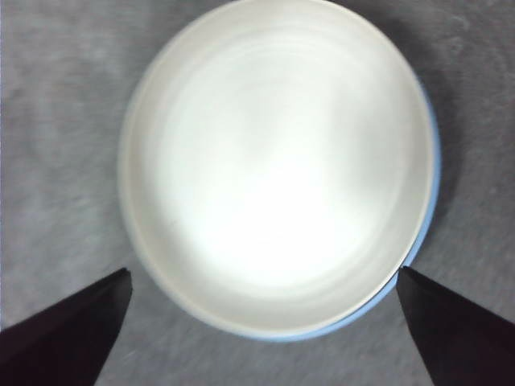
Q: What's the distance from the claw tips to the white plate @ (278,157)?
A: about 13.6 centimetres
